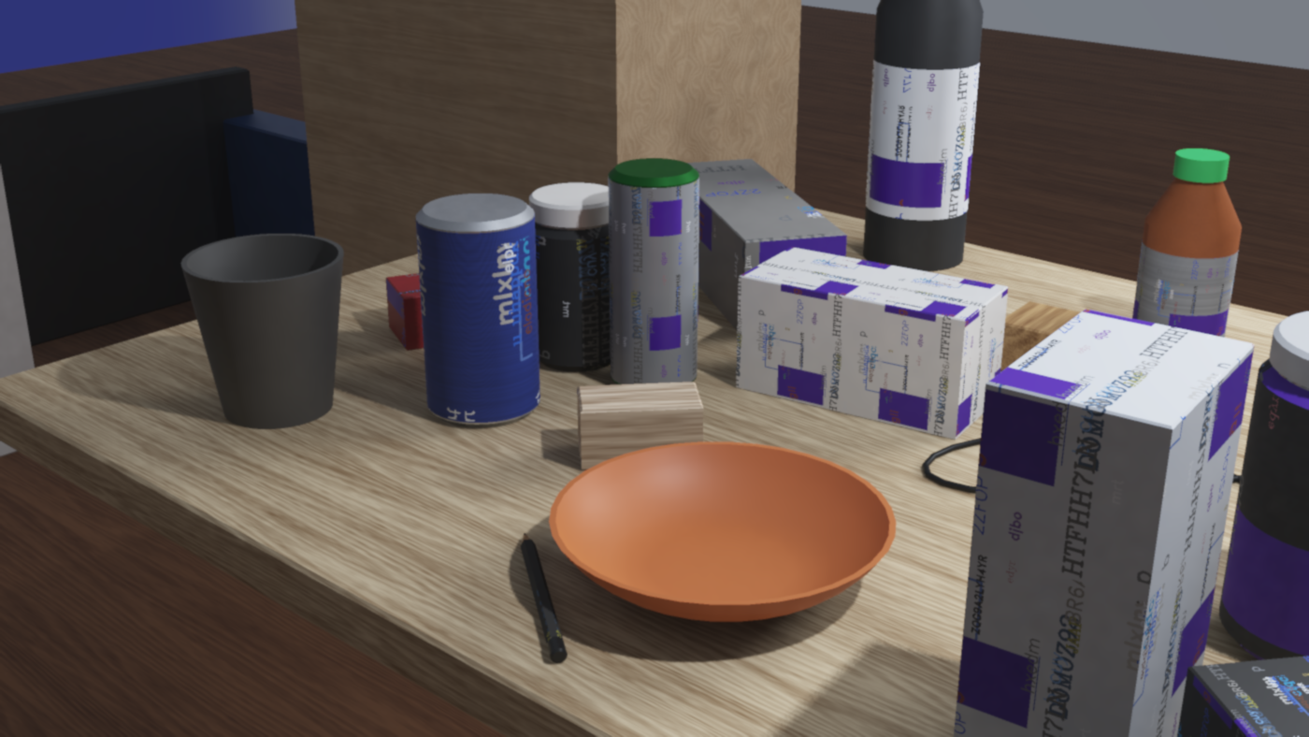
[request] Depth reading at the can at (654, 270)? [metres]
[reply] 0.869 metres
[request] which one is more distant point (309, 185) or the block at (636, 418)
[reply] point (309, 185)
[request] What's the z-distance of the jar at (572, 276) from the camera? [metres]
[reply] 0.906 metres
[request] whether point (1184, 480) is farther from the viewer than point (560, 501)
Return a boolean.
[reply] false
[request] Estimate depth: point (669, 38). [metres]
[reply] 1.722 metres
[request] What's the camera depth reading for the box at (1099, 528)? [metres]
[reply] 0.488 metres
